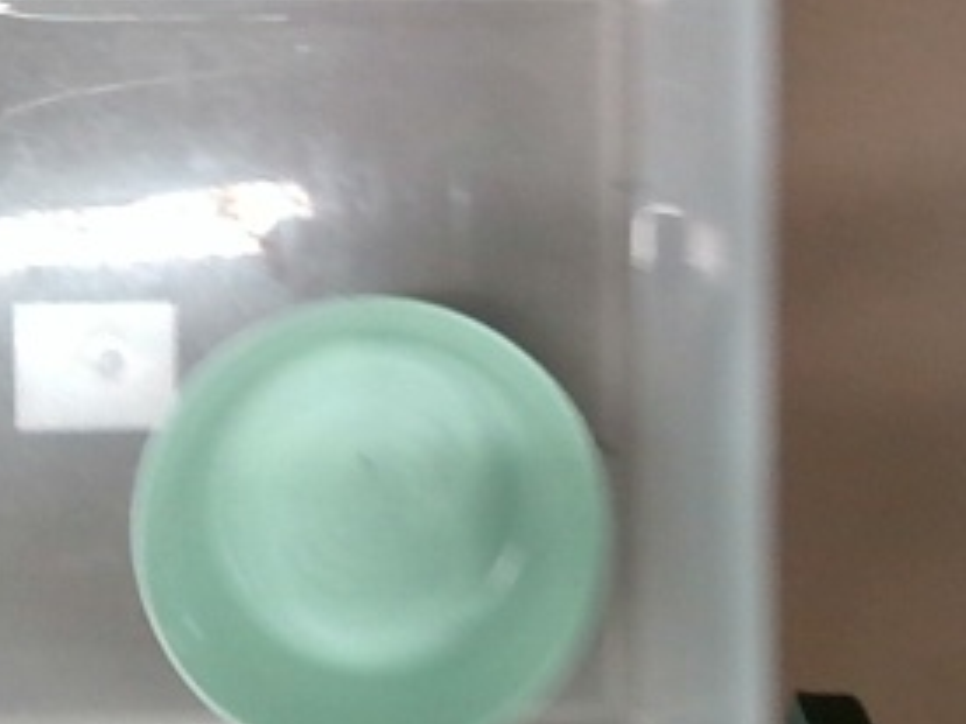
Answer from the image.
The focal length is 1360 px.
**Question:** Give the depth of the white sticker at (89, 362) relative to the camera.
[1] 38.5 cm
[2] 12.3 cm
[3] 7.0 cm
[4] 21.8 cm
**Answer:** 1

**Question:** I'm wondering whether the white sticker at (89, 362) is less wide than 3 cm.
[1] No
[2] Yes
**Answer:** 1

**Question:** Give me the range from the camera to the bowl at (365, 533).
[1] 66.7 cm
[2] 39.0 cm
[3] 114.2 cm
**Answer:** 2

